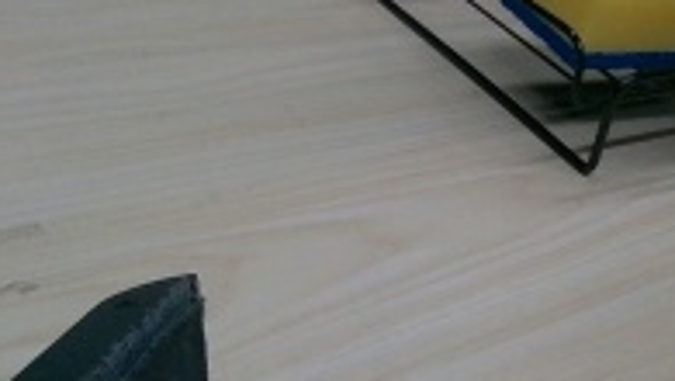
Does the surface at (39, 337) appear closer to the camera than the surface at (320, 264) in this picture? yep
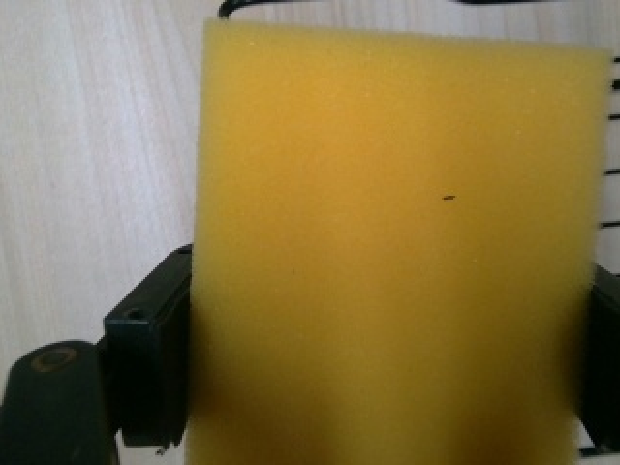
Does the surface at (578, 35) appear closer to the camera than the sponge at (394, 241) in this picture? nope
